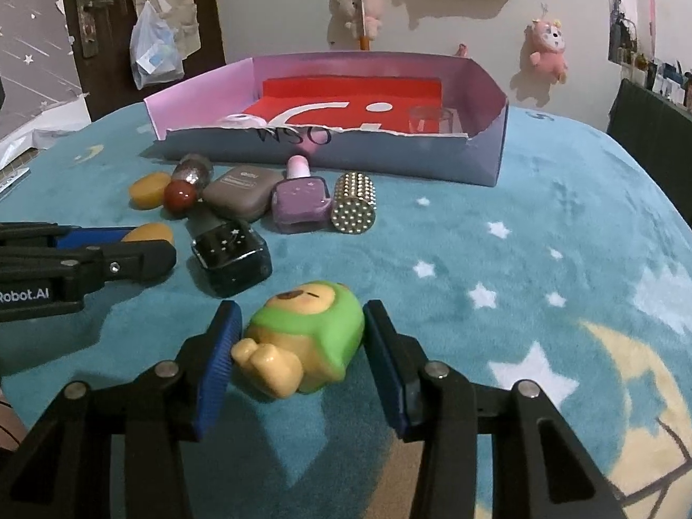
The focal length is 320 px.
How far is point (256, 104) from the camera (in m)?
0.437
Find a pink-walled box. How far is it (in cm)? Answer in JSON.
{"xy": [186, 113], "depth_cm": 33.5}
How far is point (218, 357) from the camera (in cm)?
8.7
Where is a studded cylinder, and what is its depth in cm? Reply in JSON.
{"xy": [353, 206], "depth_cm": 17.8}
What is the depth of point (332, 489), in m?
0.080
